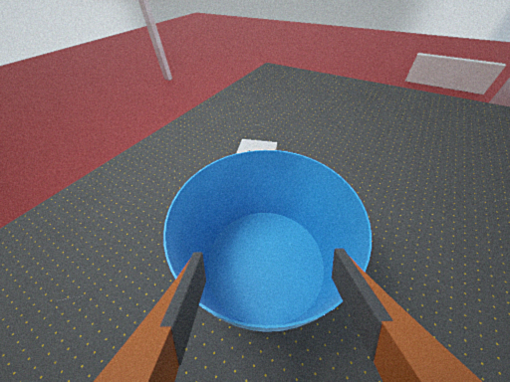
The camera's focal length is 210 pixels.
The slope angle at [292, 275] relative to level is 0 deg.
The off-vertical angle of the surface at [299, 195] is 9 deg.
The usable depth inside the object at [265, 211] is 0.090 m.
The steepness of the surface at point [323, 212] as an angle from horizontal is 81 deg.
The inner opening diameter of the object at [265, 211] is 0.151 m.
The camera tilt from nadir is 41 deg.
